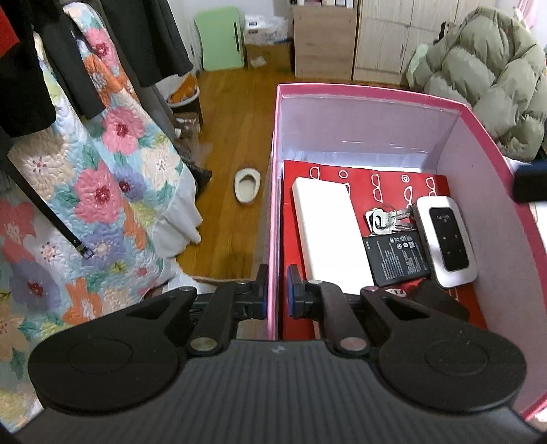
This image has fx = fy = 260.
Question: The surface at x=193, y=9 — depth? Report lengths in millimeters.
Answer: 1510

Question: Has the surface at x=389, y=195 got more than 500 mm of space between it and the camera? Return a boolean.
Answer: false

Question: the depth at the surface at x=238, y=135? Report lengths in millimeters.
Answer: 1418

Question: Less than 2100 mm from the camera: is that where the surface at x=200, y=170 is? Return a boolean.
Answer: true

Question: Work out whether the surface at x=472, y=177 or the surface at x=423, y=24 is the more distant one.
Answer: surface at x=423, y=24

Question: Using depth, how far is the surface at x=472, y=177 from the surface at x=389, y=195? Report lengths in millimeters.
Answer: 97

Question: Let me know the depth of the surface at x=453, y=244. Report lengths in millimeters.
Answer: 208

